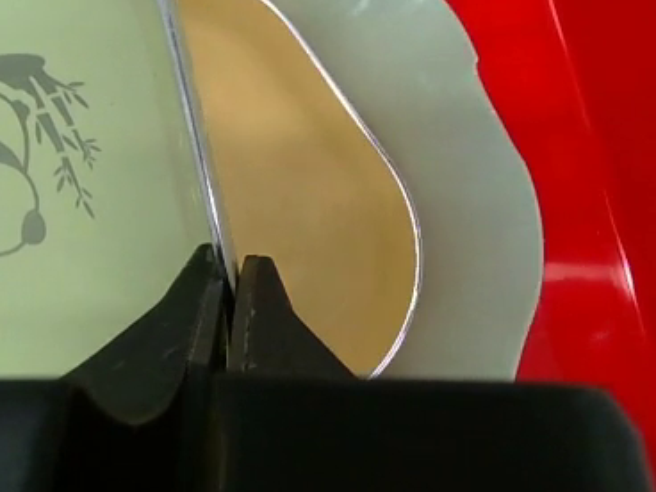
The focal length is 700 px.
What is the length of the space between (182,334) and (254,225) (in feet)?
0.389

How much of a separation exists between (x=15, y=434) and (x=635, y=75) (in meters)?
0.278

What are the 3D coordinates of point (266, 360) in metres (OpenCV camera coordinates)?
(-0.008, 0.014, 0.088)

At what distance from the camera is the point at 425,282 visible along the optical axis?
0.717 feet

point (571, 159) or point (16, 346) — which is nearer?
point (16, 346)

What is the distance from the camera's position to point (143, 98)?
0.151 metres

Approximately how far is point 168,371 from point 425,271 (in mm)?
145

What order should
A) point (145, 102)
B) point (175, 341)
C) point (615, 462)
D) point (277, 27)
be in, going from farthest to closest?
point (277, 27) > point (145, 102) > point (175, 341) > point (615, 462)

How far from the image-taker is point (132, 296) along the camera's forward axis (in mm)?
164

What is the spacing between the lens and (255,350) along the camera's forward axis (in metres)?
0.091

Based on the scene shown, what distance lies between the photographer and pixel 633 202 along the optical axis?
0.284 metres

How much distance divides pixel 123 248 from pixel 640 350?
21.7 cm

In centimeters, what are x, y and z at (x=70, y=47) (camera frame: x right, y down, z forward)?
(-5.8, -4.5, 15.0)

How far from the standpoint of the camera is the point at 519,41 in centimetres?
29.2

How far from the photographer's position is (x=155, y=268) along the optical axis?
6.36 inches

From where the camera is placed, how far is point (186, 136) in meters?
0.150

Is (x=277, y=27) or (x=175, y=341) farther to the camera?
(x=277, y=27)

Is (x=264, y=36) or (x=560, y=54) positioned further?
(x=560, y=54)

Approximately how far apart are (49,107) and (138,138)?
2.2 cm

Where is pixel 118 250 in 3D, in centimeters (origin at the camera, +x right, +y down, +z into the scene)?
(-4.9, 0.1, 16.1)

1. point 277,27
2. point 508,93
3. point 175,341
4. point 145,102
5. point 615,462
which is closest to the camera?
point 615,462

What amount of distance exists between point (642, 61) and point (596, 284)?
8.7 centimetres

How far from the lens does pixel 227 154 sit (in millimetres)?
213
